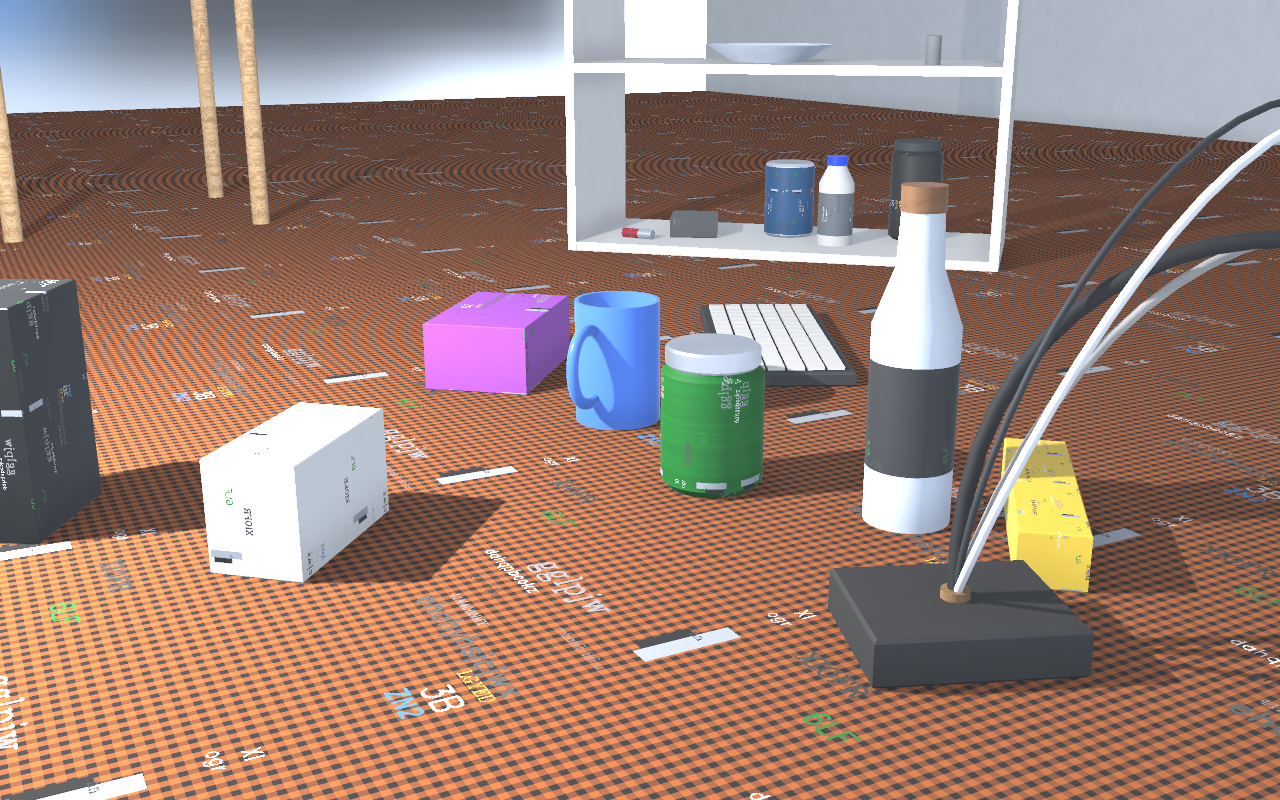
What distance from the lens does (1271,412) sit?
115.8cm

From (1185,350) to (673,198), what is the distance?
1.286 metres

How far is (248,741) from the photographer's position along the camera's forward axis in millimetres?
636

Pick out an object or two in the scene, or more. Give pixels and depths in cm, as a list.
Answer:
- box (496, 342): 120.5 cm
- jar (712, 415): 93.1 cm

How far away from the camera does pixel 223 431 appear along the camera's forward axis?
3.641 ft

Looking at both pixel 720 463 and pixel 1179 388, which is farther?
pixel 1179 388

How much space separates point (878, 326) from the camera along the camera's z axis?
0.868m

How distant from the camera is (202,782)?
23.72 inches

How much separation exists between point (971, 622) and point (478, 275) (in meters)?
1.179

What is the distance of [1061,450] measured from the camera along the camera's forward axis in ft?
3.091

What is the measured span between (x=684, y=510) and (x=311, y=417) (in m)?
0.265

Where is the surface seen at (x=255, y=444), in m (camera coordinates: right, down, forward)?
(-0.243, 0.028, 0.833)

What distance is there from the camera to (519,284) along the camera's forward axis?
67.37 inches

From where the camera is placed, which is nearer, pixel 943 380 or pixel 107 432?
pixel 943 380

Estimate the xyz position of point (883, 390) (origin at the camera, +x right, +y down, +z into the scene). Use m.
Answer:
(0.161, -0.006, 0.872)

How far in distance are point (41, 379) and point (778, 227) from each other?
1.287 metres

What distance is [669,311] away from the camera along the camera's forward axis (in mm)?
1555

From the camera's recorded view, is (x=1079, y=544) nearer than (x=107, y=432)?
Yes
